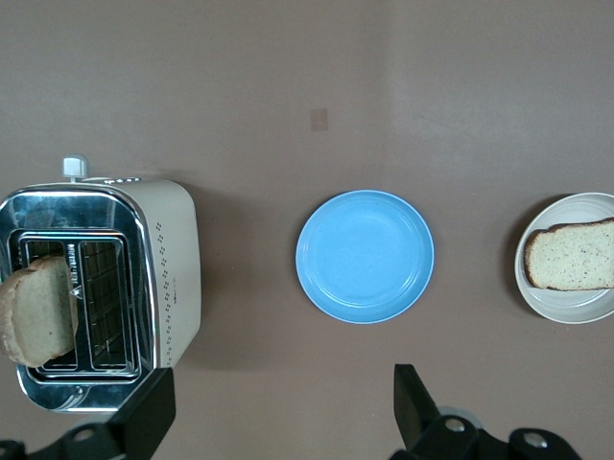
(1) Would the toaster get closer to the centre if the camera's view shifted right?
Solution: No
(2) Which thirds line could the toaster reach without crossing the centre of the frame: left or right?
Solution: Left
